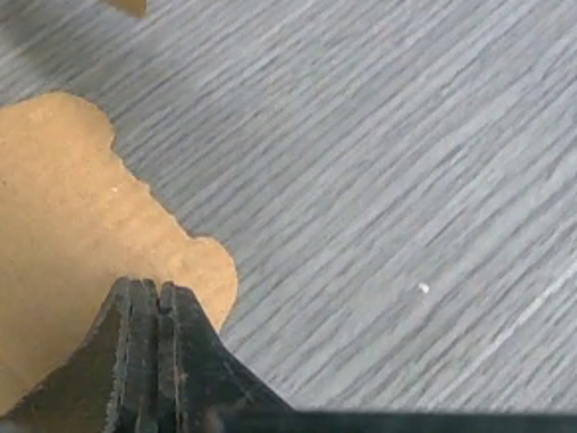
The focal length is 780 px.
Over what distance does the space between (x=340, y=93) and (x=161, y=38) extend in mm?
43

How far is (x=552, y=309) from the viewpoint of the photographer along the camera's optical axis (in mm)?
177

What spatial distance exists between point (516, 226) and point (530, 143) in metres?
0.022

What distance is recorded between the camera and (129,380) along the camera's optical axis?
96 mm

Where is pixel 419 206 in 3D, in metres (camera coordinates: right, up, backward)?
(0.028, 0.002, -0.177)

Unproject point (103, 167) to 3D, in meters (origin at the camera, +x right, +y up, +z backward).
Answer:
(-0.039, 0.010, -0.159)

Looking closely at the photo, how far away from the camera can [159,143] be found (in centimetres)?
16.4

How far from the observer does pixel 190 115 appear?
168mm

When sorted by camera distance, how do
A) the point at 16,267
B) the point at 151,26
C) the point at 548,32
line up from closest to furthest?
1. the point at 16,267
2. the point at 151,26
3. the point at 548,32

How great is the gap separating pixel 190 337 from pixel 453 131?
95 mm

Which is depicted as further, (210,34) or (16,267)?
(210,34)

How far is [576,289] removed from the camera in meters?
0.180

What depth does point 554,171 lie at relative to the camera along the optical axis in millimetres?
189

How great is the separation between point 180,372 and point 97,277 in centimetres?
5.8

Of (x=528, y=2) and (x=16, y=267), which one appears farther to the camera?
(x=528, y=2)

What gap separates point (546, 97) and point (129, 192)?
0.340 feet

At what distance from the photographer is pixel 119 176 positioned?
0.521ft

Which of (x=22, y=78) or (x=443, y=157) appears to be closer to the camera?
(x=22, y=78)

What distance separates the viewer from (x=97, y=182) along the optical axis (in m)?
0.157

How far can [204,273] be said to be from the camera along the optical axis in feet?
0.515

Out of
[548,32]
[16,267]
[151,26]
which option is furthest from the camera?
[548,32]

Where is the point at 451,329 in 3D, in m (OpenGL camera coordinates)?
(0.034, -0.024, -0.169)
